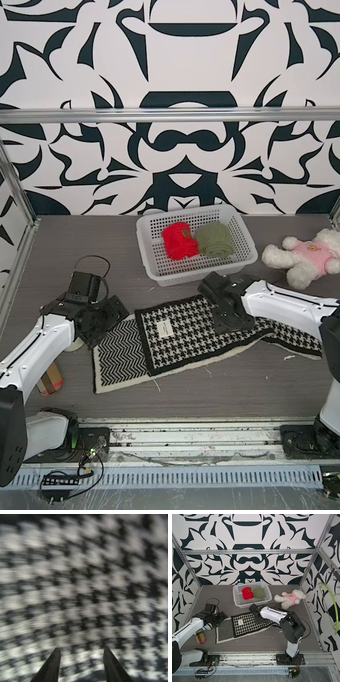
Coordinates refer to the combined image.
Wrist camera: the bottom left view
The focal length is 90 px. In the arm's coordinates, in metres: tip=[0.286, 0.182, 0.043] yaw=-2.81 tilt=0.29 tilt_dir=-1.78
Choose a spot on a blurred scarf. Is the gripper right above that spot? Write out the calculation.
Blurred scarf: at (85, 586)
Going straight down, the gripper lands at: (82, 633)
Offset right in the picture ≈ 0.003 m
Offset up in the picture ≈ 0.059 m
Picture right, in the arm's axes = (cos(yaw), sin(yaw)) = (cos(-2.81), sin(-2.81)) = (-0.946, -0.326)
Picture up, in the arm's axes = (-sin(yaw), cos(yaw)) = (0.326, -0.946)
Move = offset right × picture right + offset up × picture up = 0.003 × (-0.946, -0.326) + 0.059 × (0.326, -0.946) = (0.016, -0.057) m
New position = tip + move = (0.286, 0.182) + (0.016, -0.057) = (0.302, 0.125) m
Distance to move = √(0.016² + (-0.057)²) = 0.059 m
Lined up (within 0.02 m)? 0.059 ≥ 0.02, so no
